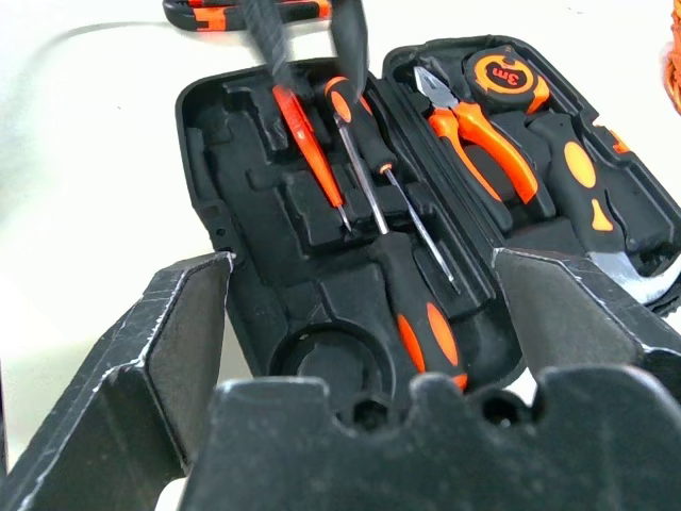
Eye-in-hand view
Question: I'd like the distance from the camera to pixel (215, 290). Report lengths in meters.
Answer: Approximately 0.089 m

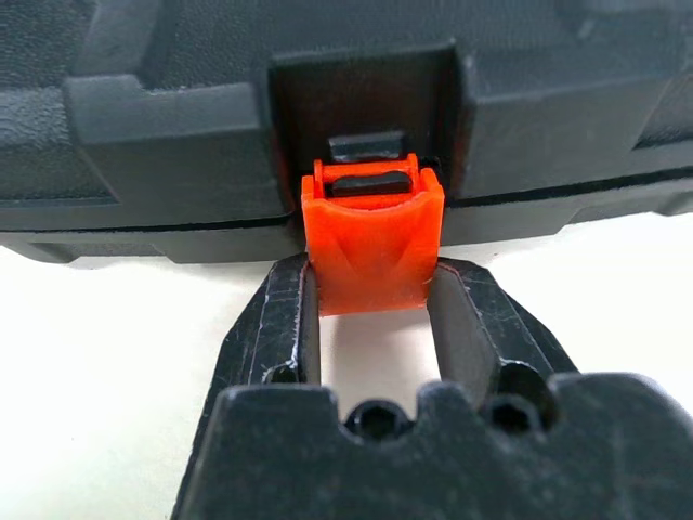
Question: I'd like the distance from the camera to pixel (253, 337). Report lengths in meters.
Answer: Approximately 0.067 m

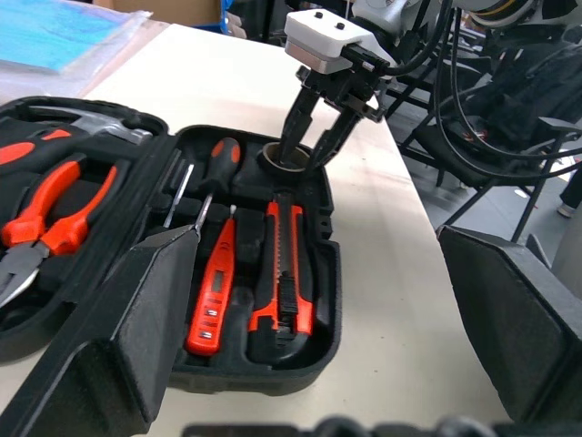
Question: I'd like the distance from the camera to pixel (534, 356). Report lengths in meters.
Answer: Approximately 0.065 m

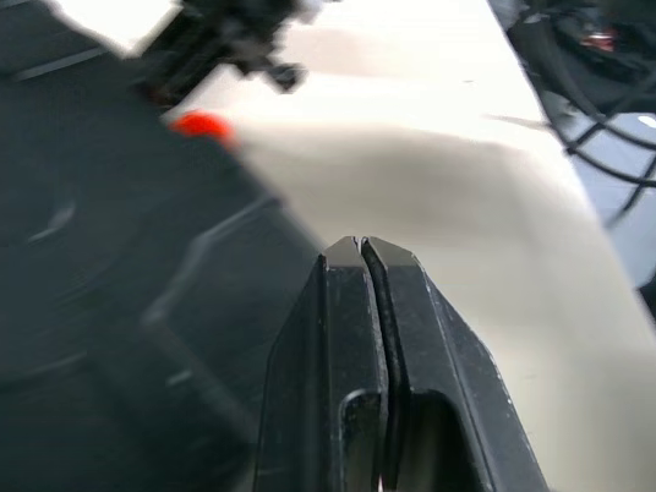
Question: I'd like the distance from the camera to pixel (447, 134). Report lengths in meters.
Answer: Approximately 0.308 m

